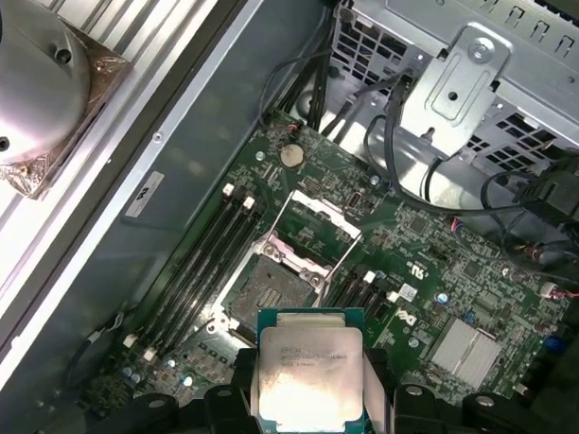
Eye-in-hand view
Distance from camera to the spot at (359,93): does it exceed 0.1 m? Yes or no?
yes
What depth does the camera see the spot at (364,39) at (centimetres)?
approximately 27.7 cm
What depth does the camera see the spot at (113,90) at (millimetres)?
approximately 355 mm
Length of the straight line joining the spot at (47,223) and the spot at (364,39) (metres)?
approximately 0.323 m
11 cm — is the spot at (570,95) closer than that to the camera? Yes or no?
no
